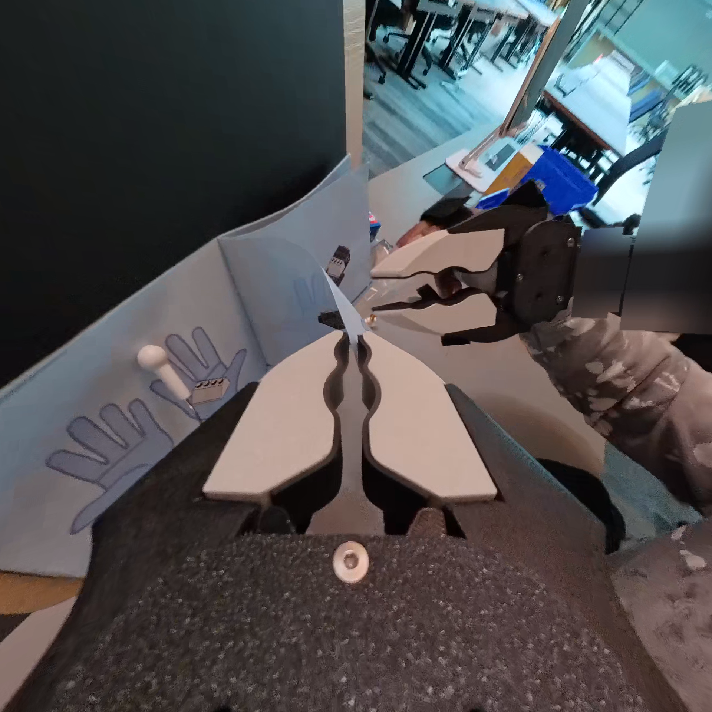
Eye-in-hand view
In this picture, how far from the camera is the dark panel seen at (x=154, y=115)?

10.0cm.

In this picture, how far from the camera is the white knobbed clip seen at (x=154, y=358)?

12.2cm.

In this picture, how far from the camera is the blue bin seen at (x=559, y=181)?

108.5cm.

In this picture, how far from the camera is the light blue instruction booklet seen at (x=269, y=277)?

16.4cm.

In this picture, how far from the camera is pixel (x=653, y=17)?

379.9cm.

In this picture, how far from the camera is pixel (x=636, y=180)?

347.1cm.

